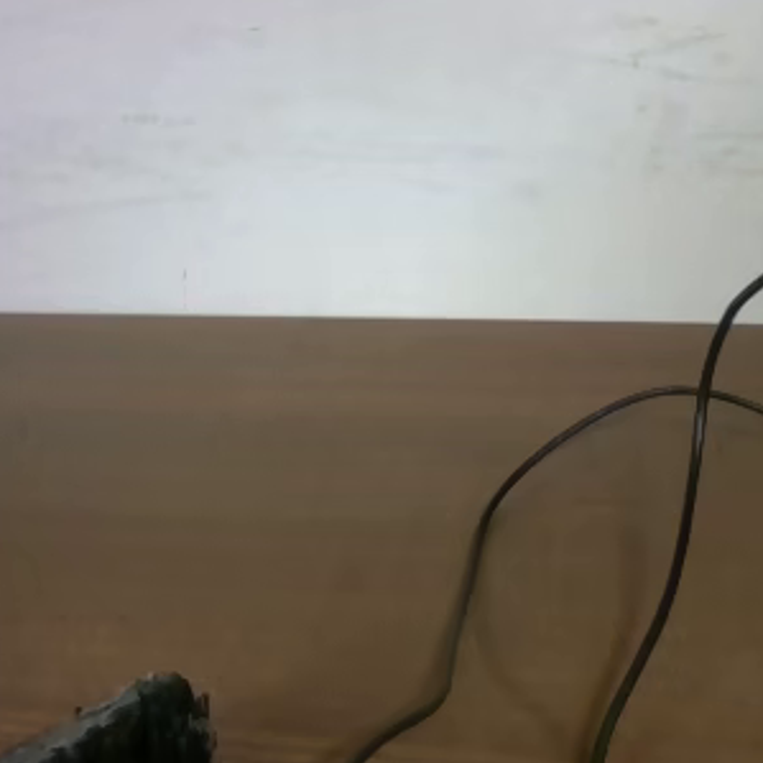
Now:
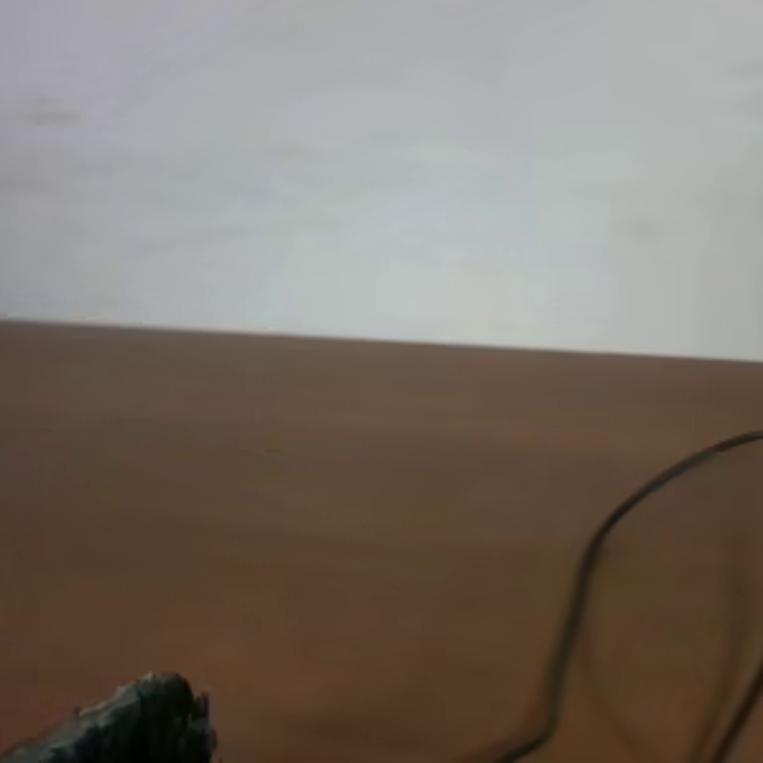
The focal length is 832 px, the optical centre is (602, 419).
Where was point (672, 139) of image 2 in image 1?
[552, 96]
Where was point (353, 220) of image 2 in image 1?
[221, 189]
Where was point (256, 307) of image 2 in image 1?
[121, 285]
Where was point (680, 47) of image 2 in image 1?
[554, 0]
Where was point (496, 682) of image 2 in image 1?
[388, 657]
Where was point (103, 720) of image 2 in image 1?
on the gripper
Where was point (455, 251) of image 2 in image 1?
[333, 218]
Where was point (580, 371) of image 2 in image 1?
[471, 338]
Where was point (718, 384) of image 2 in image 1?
[610, 345]
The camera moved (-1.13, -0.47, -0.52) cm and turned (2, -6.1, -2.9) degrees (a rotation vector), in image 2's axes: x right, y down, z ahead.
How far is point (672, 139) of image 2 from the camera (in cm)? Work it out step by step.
In image 1: (552, 96)
Lens distortion: small
With the camera's turn undone = (552, 96) rotated by (-2, 6.1, 2.9) degrees = (656, 129)
Disparity in x = 656 - 672 = -16 px
Pixels from centre = 656 - 602 = 54 px
Depth = (focal length * move right - pixels from centre * move ahead) / disparity = (832 * (-1.13) - 54 * (-0.52)) / (-16) = (-940.16 - (-28.08)) / (-16) = -912.08 / (-16) = 57.0 cm
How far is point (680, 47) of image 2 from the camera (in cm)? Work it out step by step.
In image 1: (554, 0)
Lens distortion: small
With the camera's turn undone = (554, 0) rotated by (-2, 6.1, 2.9) degrees = (663, 36)
Disparity in x = 663 - 680 = -17 px
Pixels from centre = 663 - 602 = 61 px
Depth = (focal length * move right - pixels from centre * move ahead) / disparity = (832 * (-1.13) - 61 * (-0.52)) / (-17) = (-940.16 - (-31.72)) / (-17) = -908.44 / (-17) = 53.4 cm
